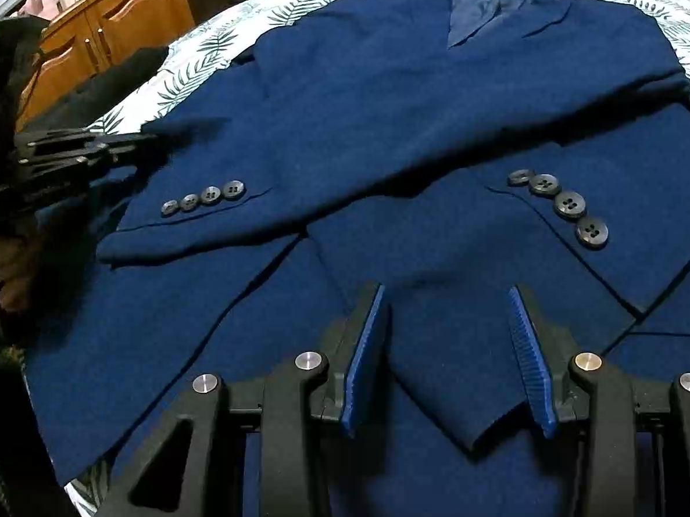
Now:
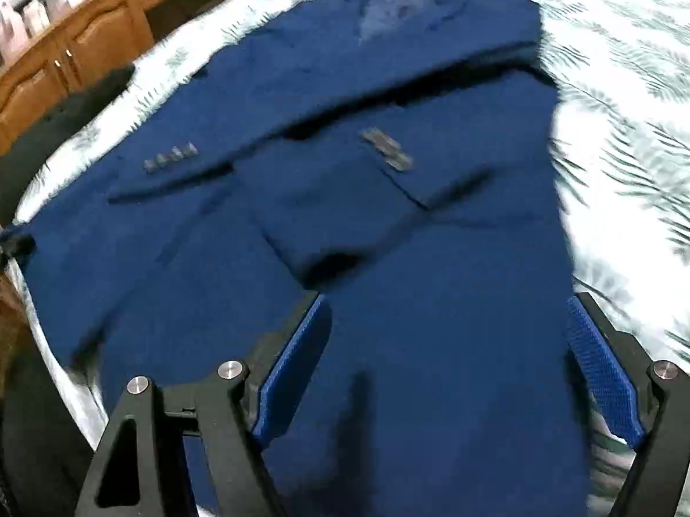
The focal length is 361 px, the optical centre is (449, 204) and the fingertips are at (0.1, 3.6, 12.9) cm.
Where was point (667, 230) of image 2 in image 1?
out of view
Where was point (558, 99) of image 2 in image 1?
out of view
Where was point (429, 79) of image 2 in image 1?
[589, 108]
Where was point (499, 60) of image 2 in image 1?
[659, 89]
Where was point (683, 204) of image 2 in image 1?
out of view
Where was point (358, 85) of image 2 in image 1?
[491, 107]
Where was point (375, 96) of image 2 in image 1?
[519, 127]
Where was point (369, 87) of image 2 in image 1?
[509, 113]
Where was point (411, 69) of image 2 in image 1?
[563, 93]
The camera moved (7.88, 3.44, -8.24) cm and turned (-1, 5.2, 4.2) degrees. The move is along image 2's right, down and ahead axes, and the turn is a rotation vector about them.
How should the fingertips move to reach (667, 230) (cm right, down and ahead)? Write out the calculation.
Match in image 1: out of view, so can't triangulate
Depth ~ 21.2 cm
Right of the camera ~ 14.7 cm
Down from the camera ~ 1.8 cm
From the fingertips = (right, down, depth) - fingertips = (14.7, 1.8, 21.2) - (0.1, 3.6, 12.9) = (14.6, -1.8, 8.3) cm
If I closed now, would that point be between the fingertips? no
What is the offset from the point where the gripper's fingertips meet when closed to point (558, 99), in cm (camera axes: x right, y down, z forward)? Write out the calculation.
Match in image 1: out of view, so can't triangulate
Depth ~ 29.8 cm
Right of the camera ~ 9.6 cm
Down from the camera ~ -9.2 cm
From the fingertips = (right, down, depth) - fingertips = (9.6, -9.2, 29.8) - (0.1, 3.6, 12.9) = (9.5, -12.8, 16.9) cm
If I closed now, would that point be between the fingertips? no
